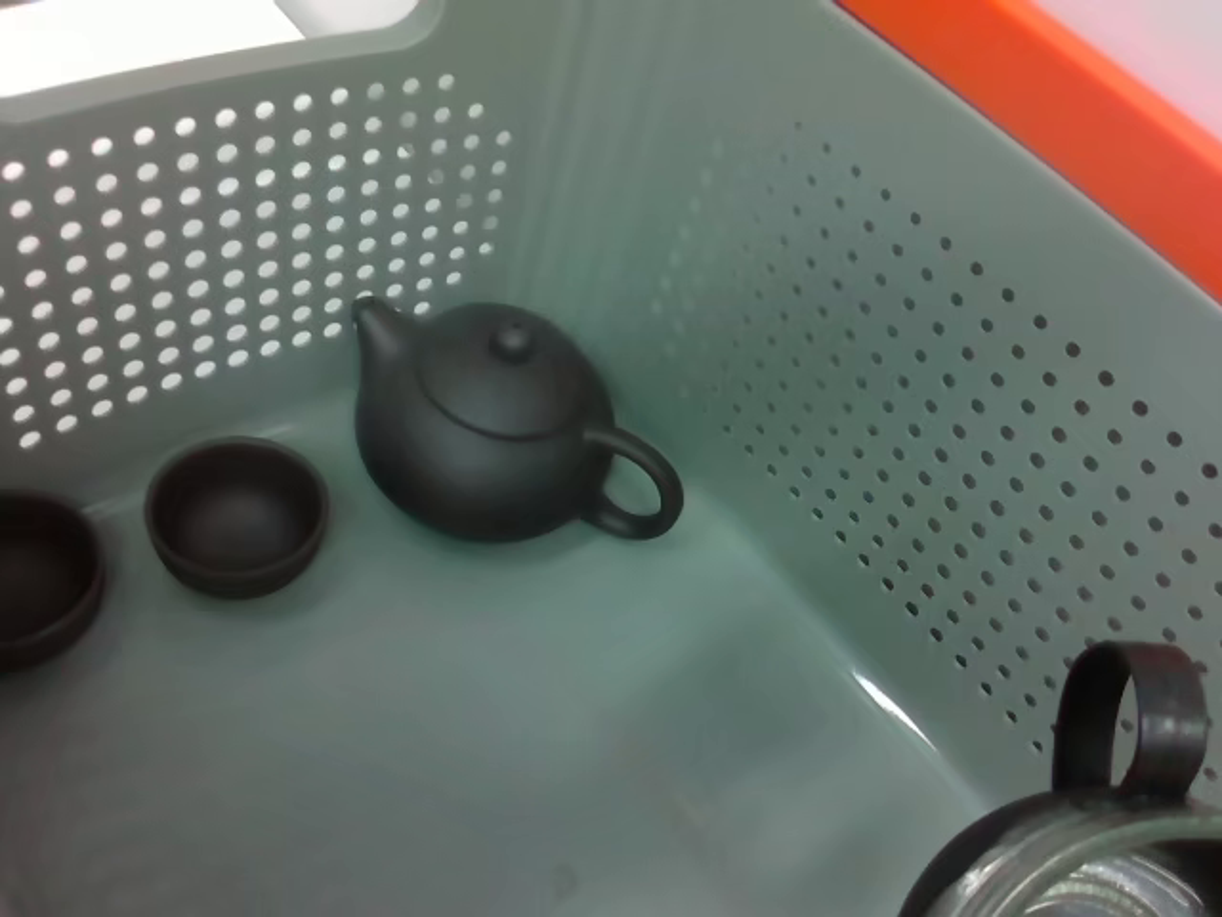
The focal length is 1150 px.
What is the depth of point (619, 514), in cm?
37.2
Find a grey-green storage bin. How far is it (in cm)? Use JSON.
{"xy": [923, 383], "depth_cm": 30.9}
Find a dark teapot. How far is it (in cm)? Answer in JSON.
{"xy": [489, 438], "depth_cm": 33.1}
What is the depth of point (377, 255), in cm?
34.3
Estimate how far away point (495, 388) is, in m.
0.336
